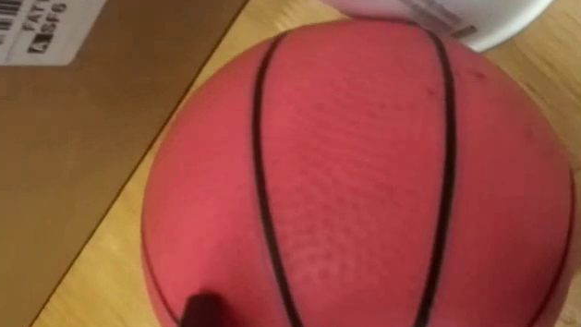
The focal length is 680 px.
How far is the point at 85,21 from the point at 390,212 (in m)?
0.106

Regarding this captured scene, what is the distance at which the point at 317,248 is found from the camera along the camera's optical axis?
0.144 meters

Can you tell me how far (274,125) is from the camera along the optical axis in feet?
0.500

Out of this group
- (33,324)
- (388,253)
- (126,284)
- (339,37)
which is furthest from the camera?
(33,324)

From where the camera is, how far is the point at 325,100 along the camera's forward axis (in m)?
0.154

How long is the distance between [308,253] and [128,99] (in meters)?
0.126

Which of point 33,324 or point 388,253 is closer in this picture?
point 388,253

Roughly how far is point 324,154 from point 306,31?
0.128 feet

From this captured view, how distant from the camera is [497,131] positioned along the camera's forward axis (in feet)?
0.515

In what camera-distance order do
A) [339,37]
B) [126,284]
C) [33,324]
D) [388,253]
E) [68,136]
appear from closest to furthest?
[388,253]
[339,37]
[68,136]
[126,284]
[33,324]

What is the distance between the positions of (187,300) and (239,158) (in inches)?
1.33

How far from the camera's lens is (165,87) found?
26.1cm

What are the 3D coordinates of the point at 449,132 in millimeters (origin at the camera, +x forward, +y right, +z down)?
(151, 35, -7)

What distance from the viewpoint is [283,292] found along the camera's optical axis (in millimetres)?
145

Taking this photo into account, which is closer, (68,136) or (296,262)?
(296,262)

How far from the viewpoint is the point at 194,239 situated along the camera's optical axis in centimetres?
15.5

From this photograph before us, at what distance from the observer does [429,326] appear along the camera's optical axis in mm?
144

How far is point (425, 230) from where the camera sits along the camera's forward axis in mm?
144

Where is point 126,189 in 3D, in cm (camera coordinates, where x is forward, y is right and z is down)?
(30.5, -7.4, 1.2)

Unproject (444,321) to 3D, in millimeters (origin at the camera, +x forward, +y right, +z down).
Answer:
(145, 33, 34)

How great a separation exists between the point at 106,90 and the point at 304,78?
0.097 m

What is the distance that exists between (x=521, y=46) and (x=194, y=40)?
0.369ft

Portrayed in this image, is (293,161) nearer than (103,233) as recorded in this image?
Yes
